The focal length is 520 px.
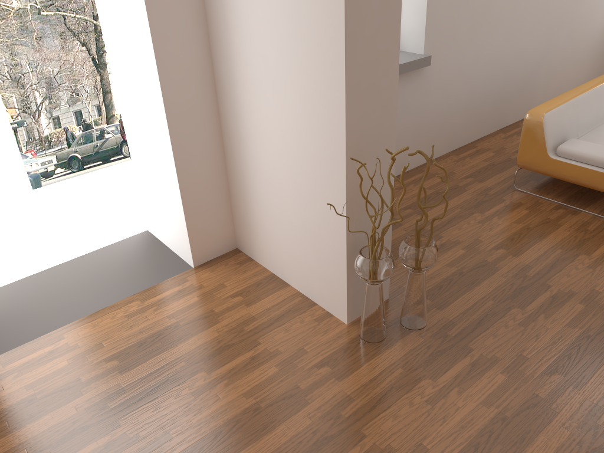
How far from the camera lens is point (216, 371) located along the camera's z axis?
2696mm

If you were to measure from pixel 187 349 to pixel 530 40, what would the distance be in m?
4.54

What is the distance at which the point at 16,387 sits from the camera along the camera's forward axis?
8.75 feet

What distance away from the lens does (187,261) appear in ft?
11.8

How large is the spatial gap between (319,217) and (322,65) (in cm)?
81

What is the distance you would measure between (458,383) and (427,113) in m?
2.71

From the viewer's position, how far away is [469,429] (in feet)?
7.61

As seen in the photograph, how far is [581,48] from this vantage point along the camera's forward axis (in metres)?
6.02

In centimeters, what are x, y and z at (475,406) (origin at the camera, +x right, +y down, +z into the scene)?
(80, 83, 243)

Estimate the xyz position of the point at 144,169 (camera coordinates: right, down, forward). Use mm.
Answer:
(-1080, -391, 3594)

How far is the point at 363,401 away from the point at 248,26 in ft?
6.39

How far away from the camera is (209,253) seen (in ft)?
11.7

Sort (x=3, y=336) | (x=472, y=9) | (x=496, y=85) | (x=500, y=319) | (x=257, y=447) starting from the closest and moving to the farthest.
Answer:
1. (x=257, y=447)
2. (x=500, y=319)
3. (x=3, y=336)
4. (x=472, y=9)
5. (x=496, y=85)

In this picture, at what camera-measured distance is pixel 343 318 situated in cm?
296

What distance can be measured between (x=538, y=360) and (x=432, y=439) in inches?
30.4

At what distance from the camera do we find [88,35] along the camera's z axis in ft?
15.0

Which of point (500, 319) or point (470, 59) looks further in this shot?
point (470, 59)

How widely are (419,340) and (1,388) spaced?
2182 mm

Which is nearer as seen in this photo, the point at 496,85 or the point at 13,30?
the point at 13,30

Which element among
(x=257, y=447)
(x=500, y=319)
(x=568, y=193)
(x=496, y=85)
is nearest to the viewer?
(x=257, y=447)

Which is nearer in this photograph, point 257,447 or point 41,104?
point 257,447

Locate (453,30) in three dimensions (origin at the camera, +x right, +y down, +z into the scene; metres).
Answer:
(1.28, -1.65, 4.41)

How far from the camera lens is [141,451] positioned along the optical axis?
2.30 metres
